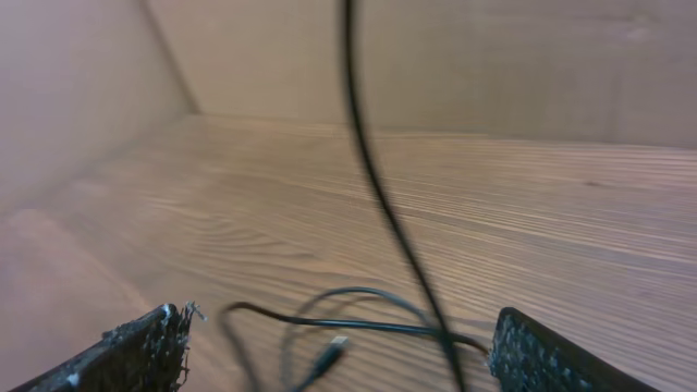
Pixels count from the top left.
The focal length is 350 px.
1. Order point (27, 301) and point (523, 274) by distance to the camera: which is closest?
point (523, 274)
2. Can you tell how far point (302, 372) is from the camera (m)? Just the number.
0.256
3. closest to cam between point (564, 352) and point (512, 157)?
point (564, 352)
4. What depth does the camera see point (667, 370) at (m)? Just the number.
0.199
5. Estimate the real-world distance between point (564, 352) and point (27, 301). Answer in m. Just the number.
0.564
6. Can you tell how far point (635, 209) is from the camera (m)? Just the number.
0.294
